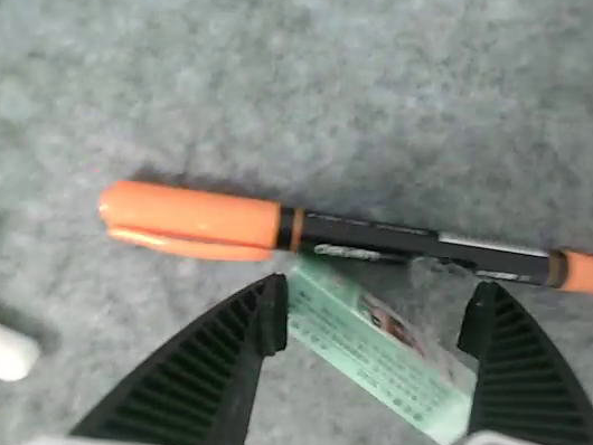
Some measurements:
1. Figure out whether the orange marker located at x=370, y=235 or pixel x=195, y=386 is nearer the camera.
Closer: pixel x=195, y=386
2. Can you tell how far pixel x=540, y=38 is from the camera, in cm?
Roughly 12 cm from the viewpoint.
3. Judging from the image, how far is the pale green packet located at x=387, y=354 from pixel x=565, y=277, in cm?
I'd say 5 cm.
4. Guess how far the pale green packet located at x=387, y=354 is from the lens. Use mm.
123 mm, roughly.
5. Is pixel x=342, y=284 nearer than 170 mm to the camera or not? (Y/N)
Y
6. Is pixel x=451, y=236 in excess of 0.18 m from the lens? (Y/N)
N
